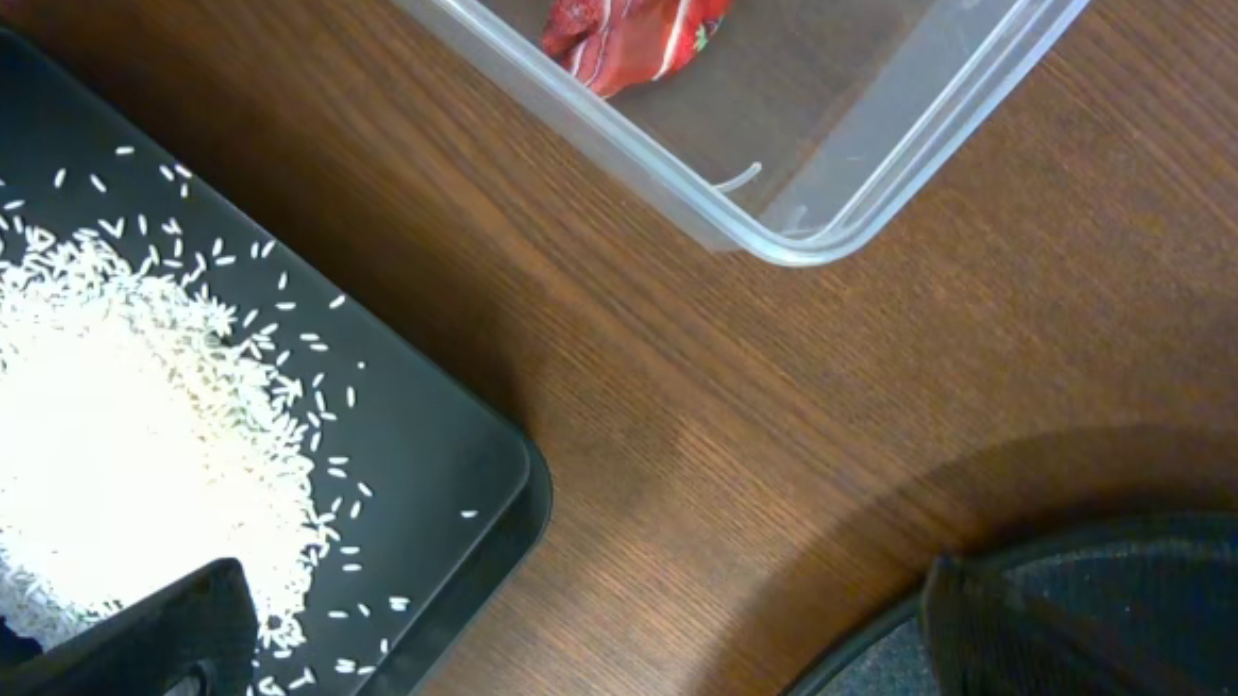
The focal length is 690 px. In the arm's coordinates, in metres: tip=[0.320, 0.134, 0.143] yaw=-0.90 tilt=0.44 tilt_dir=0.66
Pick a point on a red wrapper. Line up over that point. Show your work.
Red wrapper: at (637, 18)
Spot straight below the gripper: (589, 435)
Error right in the image ≈ 0.013 m
Error up in the image ≈ 0.135 m
Image right, in the arm's axes = (cos(yaw), sin(yaw)) = (cos(-0.90), sin(-0.90)) = (0.622, -0.783)
Image up, in the arm's axes = (-sin(yaw), cos(yaw)) = (0.783, 0.622)
Move = error right · image right + error up · image up = 0.013 · (0.622, -0.783) + 0.135 · (0.783, 0.622) = (0.114, 0.074) m
Goal = tip + move = (0.320, 0.134) + (0.114, 0.074) = (0.434, 0.208) m
Length of the move = √(0.114² + 0.074²) = 0.136 m
Lined up before the move (within 0.02 m)? 0.136 ≥ 0.02, so no
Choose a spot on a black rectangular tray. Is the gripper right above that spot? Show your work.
Black rectangular tray: at (11, 122)
Spot straight below the gripper: (589, 435)
Error right in the image ≈ -0.201 m
Error up in the image ≈ 0.107 m
Image right, in the arm's axes = (cos(yaw), sin(yaw)) = (cos(-0.90), sin(-0.90)) = (0.622, -0.783)
Image up, in the arm's axes = (-sin(yaw), cos(yaw)) = (0.783, 0.622)
Move = error right · image right + error up · image up = -0.201 · (0.622, -0.783) + 0.107 · (0.783, 0.622) = (-0.041, 0.224) m
Goal = tip + move = (0.320, 0.134) + (-0.041, 0.224) = (0.279, 0.358) m
Length of the move = √((-0.041)² + 0.224²) = 0.228 m
Lined up (within 0.02 m)? 0.228 ≥ 0.02, so no
